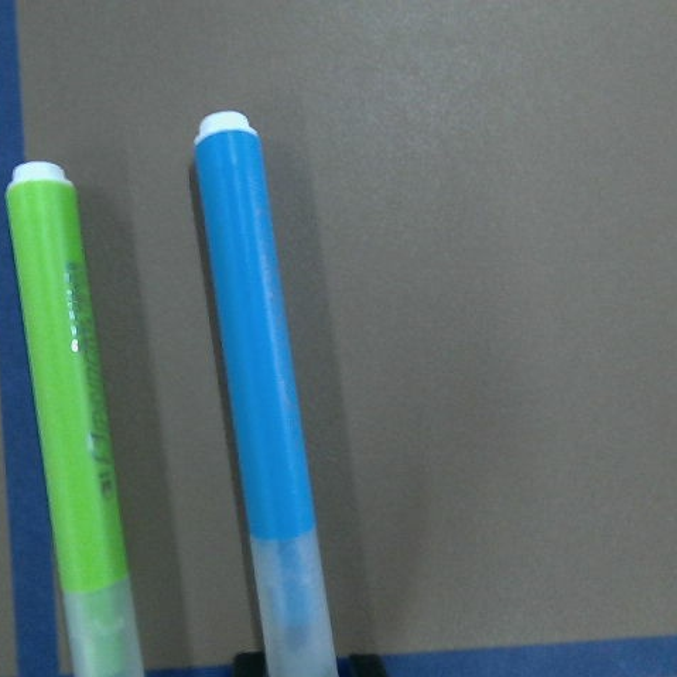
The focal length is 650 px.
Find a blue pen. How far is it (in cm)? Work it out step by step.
Position in the image: (229, 151)
Edges: (231, 401), (295, 392)
Size in pixels = √((295 - 231)² + (401 - 392)²) = 65 px
Real size ≈ 1.5 cm
Depth = focal length × real size / size in pixels = 650 × 1.5 / 65 = 15.0 cm
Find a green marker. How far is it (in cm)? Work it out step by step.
Position in the image: (41, 198)
Edges: (39, 426), (106, 417)
Size in pixels = √((106 - 39)² + (426 - 417)²) = 68 px
Real size ≈ 1.5 cm
Depth = focal length × real size / size in pixels = 650 × 1.5 / 68 = 14.3 cm
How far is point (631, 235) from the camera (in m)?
0.161
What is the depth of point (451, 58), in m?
0.164
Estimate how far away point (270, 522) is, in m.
0.143
